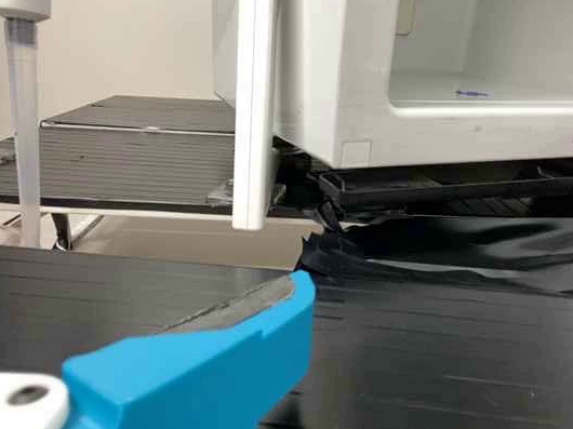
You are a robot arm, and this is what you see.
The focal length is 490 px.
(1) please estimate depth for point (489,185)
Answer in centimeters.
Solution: 36 cm
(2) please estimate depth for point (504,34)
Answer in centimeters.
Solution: 53 cm
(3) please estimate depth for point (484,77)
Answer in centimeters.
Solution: 56 cm
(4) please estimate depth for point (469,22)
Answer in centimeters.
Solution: 58 cm
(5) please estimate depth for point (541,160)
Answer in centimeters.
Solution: 39 cm
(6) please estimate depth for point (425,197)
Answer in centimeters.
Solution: 33 cm
